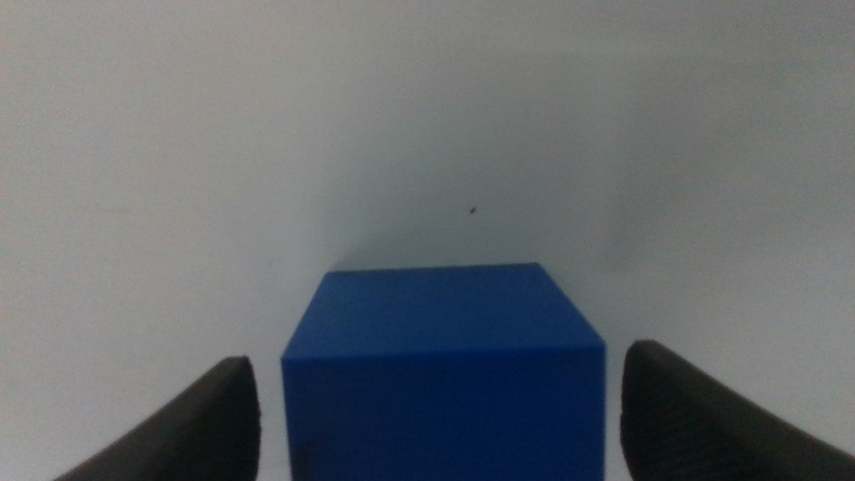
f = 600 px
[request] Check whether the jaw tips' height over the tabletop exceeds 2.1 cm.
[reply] yes
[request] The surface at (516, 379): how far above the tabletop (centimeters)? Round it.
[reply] 5
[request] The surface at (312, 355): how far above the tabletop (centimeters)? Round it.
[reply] 5
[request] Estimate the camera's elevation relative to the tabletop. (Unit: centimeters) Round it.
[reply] 15
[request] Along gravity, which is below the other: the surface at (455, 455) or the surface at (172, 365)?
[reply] surface at (172, 365)
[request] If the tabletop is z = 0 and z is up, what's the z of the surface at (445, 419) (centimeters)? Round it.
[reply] 6
